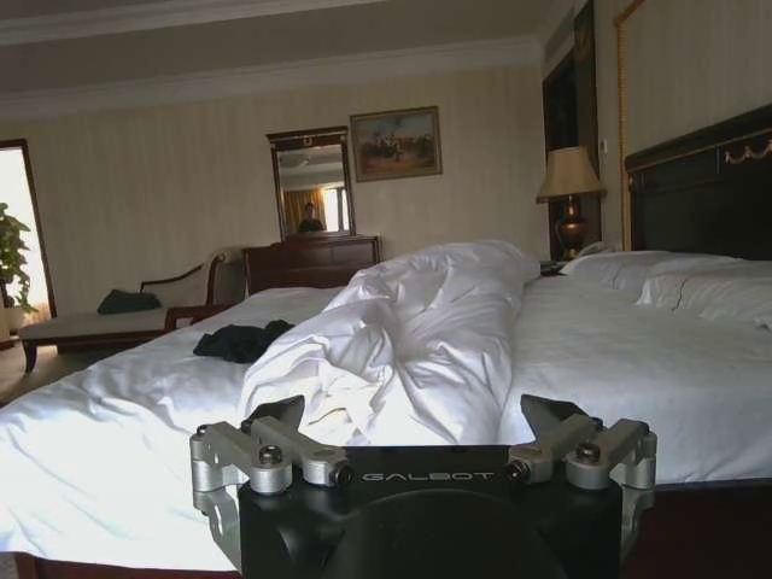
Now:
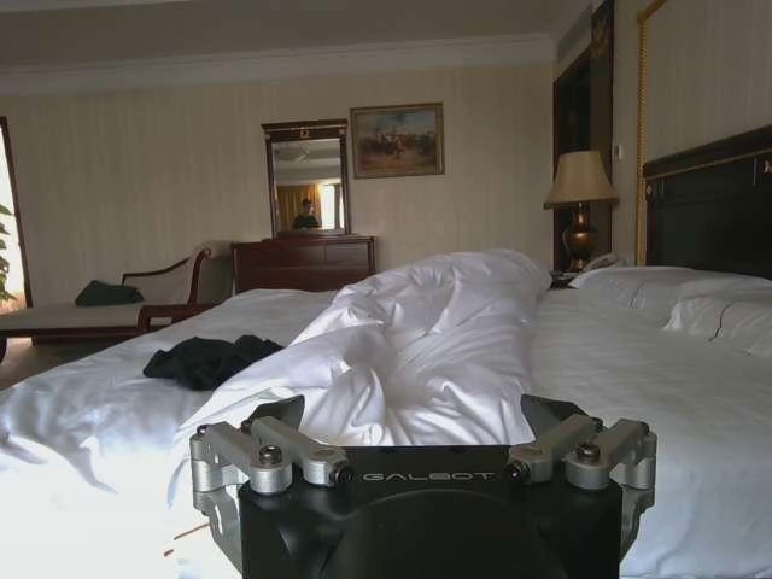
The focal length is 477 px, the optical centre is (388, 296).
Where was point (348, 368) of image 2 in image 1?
[365, 325]
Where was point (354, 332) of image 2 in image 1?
[368, 303]
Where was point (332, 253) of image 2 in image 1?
[338, 254]
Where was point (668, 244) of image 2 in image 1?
[650, 230]
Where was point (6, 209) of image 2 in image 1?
[26, 226]
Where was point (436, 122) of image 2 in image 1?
[432, 125]
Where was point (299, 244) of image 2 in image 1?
[307, 246]
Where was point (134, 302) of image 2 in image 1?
[153, 308]
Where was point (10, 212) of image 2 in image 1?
[30, 229]
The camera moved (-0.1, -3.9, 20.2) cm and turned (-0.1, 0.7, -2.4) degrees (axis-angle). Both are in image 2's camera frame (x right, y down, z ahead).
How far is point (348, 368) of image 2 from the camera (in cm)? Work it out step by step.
Same point in image 1: (365, 325)
Lens distortion: small
Without the rotation = (365, 325) rotated by (0.1, -0.7, 2.4) degrees = (358, 323)
Disparity in y = 323 − 368 = -45 px
Pixels from centre = 323 − 296 = 27 px
Depth = (focal length × move down − pixels from centre × move ahead) / disparity = (477 × (-3.9) − 27 × 20.2) / (-45) = (-1860.3 − 545.4) / (-45) = -2405.7 / (-45) = 53.5 cm
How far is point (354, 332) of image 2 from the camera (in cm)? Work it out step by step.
Same point in image 1: (368, 303)
Lens distortion: small
Without the rotation = (368, 303) rotated by (0.1, -0.7, 2.4) degrees = (362, 301)
Disparity in y = 301 − 332 = -31 px
Pixels from centre = 301 − 296 = 5 px
Depth = (focal length × move down − pixels from centre × move ahead) / disparity = (477 × (-3.9) − 5 × 20.2) / (-31) = (-1860.3 − 101) / (-31) = -1961.3 / (-31) = 63.3 cm
